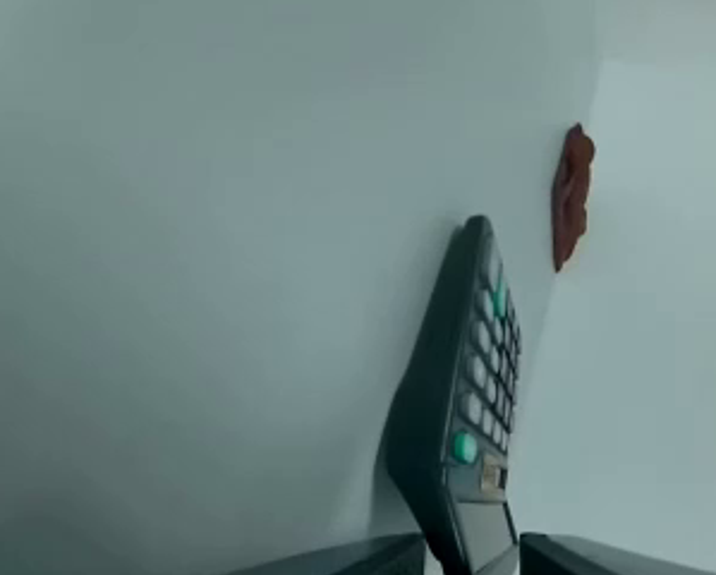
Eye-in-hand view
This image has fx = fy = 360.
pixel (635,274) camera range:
32.0 centimeters
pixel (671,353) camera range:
25.9 centimeters
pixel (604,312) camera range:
31.7 centimeters
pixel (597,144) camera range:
44.2 centimeters
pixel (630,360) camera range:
27.8 centimeters
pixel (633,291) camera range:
31.2 centimeters
